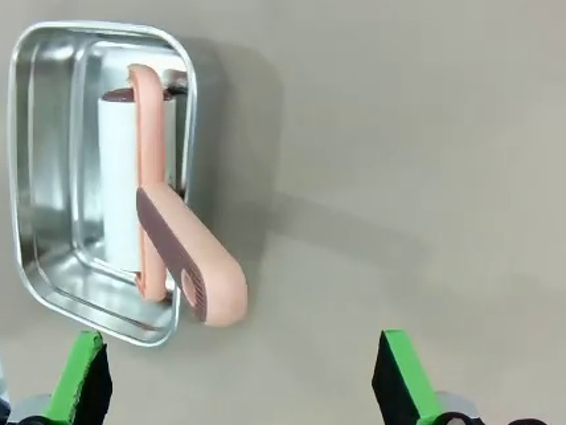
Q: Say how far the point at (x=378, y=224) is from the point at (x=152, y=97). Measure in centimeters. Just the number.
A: 14.2
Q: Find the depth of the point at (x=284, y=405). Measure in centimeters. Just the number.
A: 33.0
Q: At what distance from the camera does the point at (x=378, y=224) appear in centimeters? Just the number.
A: 27.1
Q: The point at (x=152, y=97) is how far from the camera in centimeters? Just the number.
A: 22.6
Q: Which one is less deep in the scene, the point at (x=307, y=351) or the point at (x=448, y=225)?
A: point at (x=448, y=225)
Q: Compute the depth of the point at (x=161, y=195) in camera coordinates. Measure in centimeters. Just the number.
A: 22.0
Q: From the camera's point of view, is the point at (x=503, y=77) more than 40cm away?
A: no
